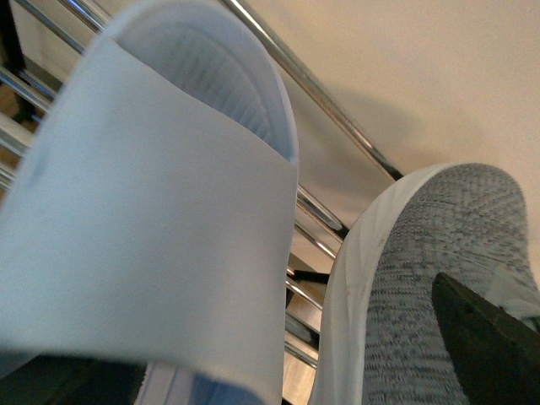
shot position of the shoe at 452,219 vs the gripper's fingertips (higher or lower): Higher
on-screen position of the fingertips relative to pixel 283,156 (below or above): Below
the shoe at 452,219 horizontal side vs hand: Right
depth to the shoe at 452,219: 6.3in
